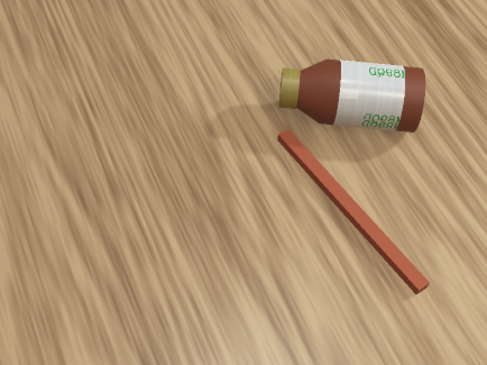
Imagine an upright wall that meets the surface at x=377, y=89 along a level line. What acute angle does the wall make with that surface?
59 deg
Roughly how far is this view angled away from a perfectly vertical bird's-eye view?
36 deg
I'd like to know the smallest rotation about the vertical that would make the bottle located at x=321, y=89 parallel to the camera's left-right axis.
5 deg
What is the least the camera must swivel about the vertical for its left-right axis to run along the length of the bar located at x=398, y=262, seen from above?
55 deg
